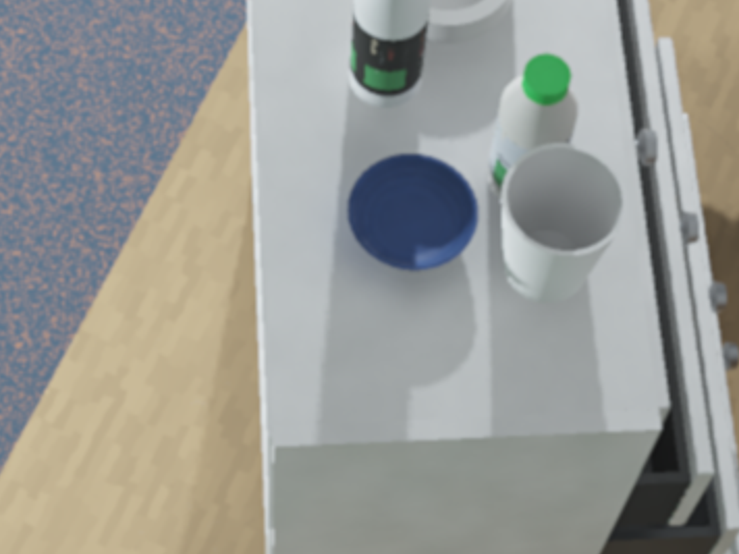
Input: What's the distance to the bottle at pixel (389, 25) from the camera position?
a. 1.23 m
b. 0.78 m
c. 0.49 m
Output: a
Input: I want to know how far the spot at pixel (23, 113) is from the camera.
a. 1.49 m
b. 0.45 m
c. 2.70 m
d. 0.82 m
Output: c
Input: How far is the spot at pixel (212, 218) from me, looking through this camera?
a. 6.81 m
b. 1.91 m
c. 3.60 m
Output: b
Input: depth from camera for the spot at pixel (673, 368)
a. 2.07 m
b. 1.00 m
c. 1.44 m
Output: c
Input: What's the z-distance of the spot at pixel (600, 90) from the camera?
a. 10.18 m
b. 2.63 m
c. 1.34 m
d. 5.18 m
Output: c
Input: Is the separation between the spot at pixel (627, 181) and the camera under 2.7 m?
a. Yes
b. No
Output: a
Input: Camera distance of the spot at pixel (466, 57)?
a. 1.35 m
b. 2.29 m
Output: a
